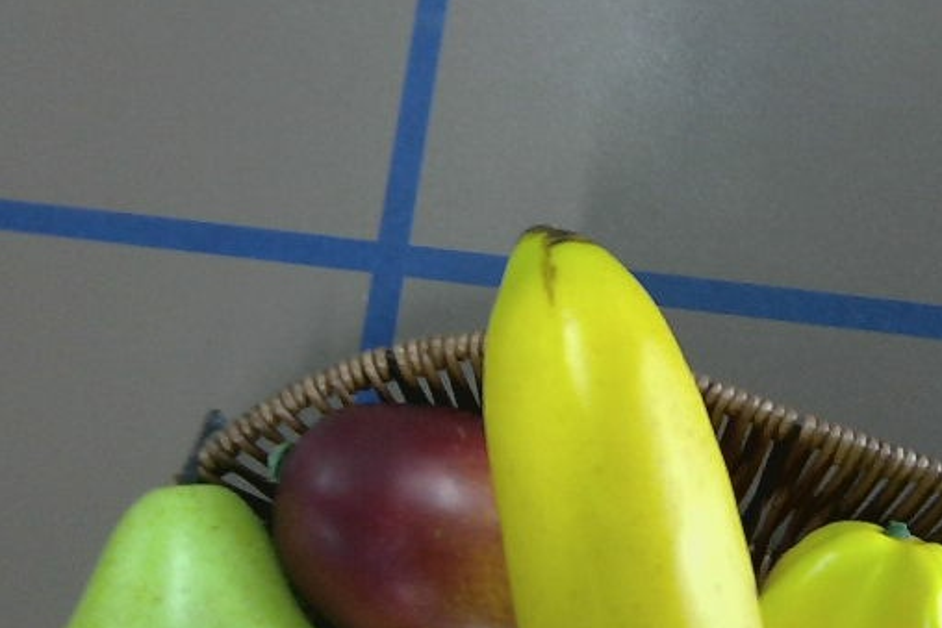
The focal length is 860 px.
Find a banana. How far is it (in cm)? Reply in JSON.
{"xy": [625, 551], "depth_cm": 13.0}
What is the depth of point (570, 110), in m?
0.27
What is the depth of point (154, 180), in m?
0.28
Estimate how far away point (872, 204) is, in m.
0.26
